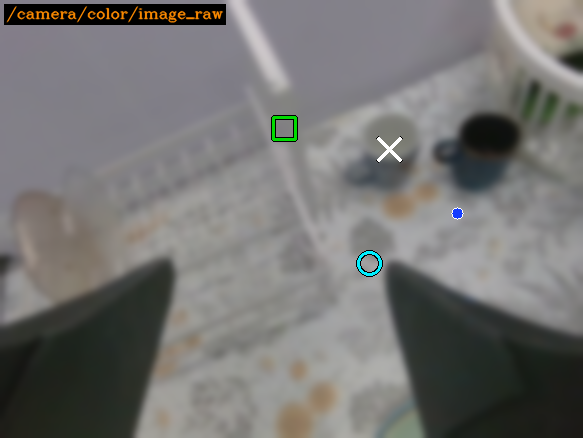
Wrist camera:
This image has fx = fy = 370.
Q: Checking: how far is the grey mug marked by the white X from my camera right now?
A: roughly 453 millimeters
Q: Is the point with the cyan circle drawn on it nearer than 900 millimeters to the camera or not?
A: yes
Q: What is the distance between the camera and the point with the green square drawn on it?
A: roughly 302 millimeters
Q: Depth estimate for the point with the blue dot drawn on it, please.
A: roughly 464 millimeters
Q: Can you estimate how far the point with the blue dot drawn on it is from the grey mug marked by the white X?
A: roughly 117 millimeters
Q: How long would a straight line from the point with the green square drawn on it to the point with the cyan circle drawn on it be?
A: roughly 227 millimeters
